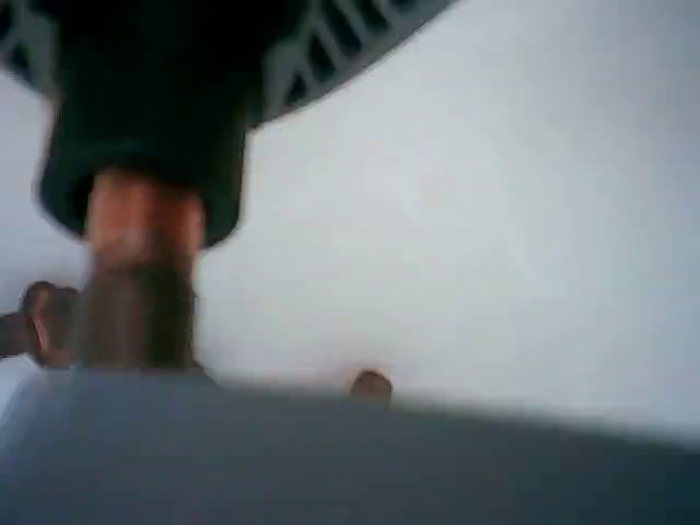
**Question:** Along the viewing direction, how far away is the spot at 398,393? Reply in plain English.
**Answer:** Measured from the camera, the spot at 398,393 is 0.231m away.

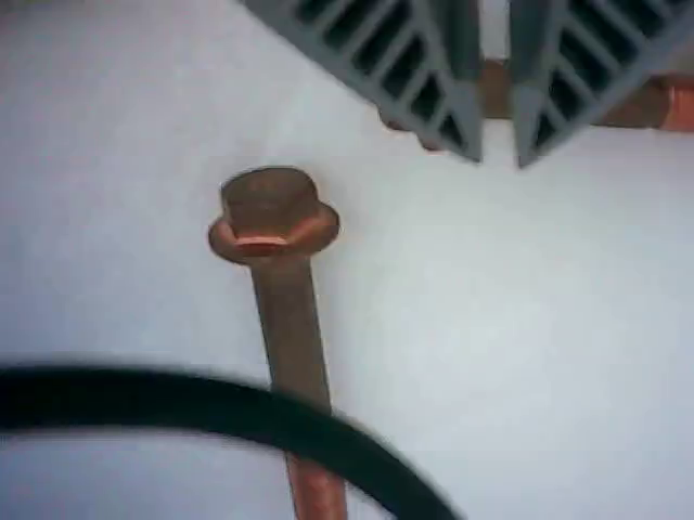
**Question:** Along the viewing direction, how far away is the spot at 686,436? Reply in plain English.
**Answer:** Measured from the camera, the spot at 686,436 is 0.139m away.

